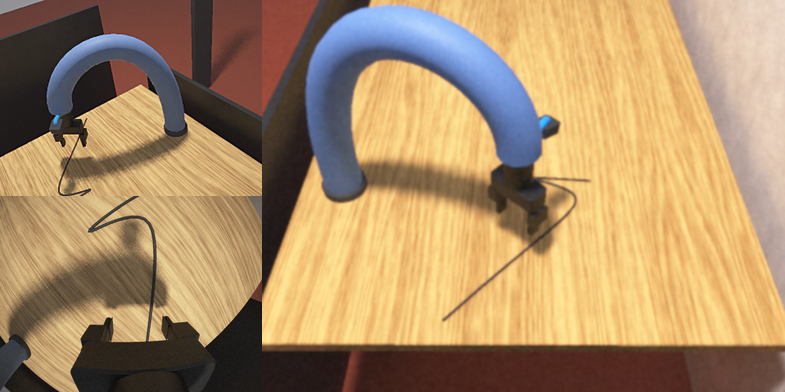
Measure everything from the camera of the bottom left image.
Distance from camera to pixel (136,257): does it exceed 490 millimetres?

nope

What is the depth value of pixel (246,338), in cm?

About 36.9 centimetres from the camera.

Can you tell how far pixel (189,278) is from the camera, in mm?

It's roughly 216 millimetres from the lens.

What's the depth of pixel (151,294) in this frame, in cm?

21.9 centimetres or so.

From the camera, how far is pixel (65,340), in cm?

24.3 centimetres from the camera.

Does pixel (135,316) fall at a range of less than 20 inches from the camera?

yep

